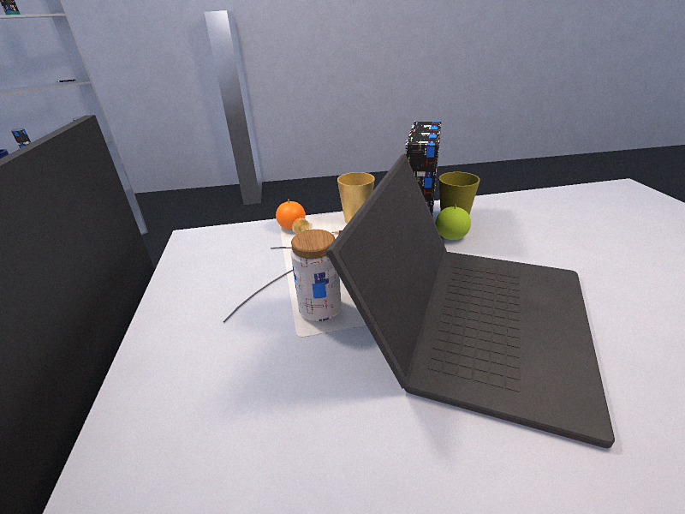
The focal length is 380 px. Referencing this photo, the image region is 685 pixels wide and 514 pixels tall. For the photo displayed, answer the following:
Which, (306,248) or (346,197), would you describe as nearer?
(306,248)

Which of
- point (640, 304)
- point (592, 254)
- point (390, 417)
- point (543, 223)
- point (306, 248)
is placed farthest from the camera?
point (543, 223)

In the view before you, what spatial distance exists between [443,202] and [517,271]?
0.235m

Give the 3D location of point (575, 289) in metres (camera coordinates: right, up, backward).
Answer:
(0.382, -0.053, -0.617)

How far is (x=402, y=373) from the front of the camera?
1.533ft

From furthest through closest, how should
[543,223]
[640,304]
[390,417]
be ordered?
1. [543,223]
2. [640,304]
3. [390,417]

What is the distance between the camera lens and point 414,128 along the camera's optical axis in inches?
29.19

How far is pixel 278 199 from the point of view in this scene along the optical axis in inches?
110.38

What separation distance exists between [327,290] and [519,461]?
31.4cm

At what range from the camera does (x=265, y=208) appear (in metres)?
2.675

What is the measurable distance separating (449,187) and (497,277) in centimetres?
23.6

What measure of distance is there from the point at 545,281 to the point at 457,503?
0.408m

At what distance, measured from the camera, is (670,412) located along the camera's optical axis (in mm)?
438

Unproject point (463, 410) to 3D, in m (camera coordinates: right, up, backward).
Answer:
(0.146, -0.185, -0.453)

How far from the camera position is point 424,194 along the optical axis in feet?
2.301

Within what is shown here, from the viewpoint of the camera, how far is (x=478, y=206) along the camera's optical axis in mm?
920

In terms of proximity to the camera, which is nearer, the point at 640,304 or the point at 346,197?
the point at 640,304

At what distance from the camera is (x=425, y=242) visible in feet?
2.117

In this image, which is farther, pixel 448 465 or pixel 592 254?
pixel 592 254

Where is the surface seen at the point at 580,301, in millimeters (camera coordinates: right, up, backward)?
(372, -70, -590)

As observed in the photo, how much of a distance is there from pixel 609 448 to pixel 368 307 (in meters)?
0.299

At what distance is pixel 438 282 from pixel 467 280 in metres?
0.050

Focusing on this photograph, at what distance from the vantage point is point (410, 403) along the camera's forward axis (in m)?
0.465
